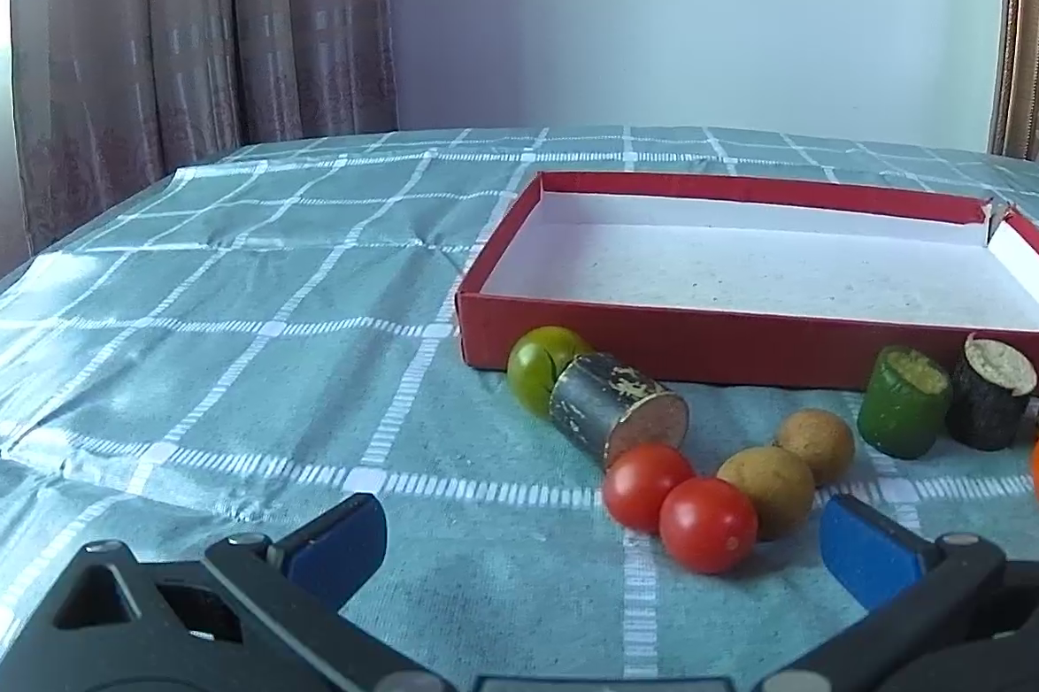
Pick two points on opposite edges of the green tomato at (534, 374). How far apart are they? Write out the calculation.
Physical size: about 3.1 cm
Edge pixels: (517, 399), (567, 329)
Size in pixels = sqrt((567 - 517)^2 + (399 - 329)^2) = 86 px
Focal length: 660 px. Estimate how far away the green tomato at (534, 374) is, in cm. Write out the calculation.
Depth = focal length * physical size / size in pixels = 660 * 3.1 / 86 = 23.8 cm
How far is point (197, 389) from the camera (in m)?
0.246
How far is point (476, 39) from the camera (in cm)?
123.3
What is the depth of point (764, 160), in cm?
59.1
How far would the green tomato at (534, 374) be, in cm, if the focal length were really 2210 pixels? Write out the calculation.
Depth = focal length * physical size / size in pixels = 2210 * 3.1 / 86 = 79.7 cm
